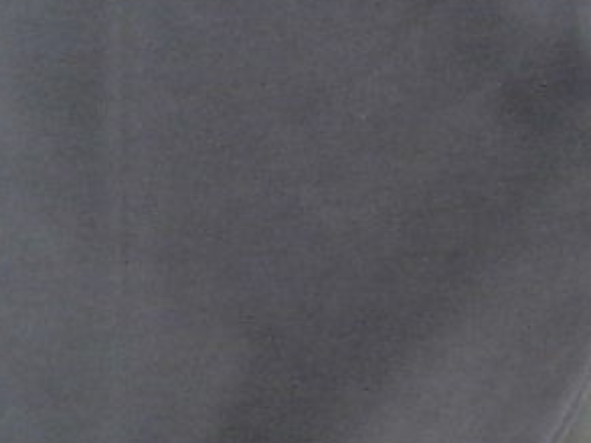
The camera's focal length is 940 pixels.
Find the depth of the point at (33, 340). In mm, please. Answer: 249
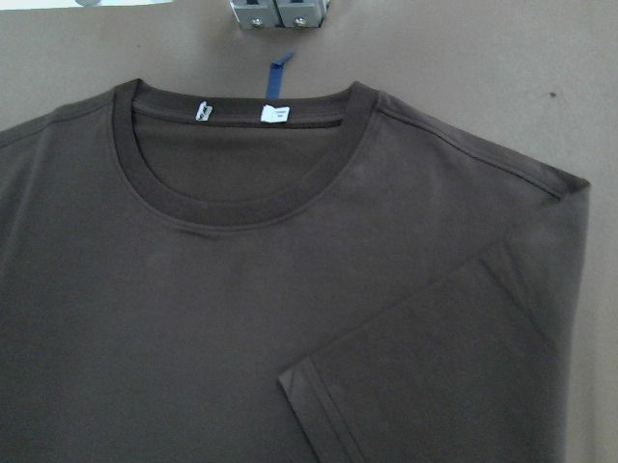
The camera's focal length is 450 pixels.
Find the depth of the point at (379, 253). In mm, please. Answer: 276
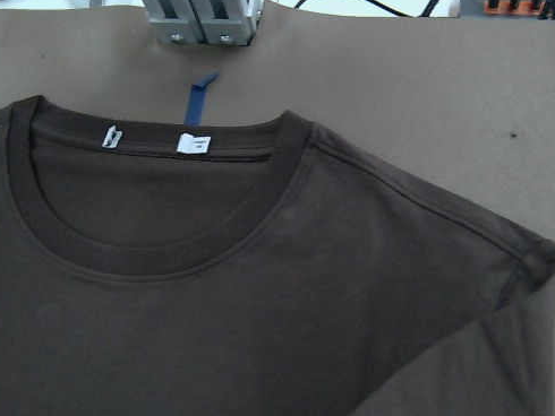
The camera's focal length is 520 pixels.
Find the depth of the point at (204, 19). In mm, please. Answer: 320
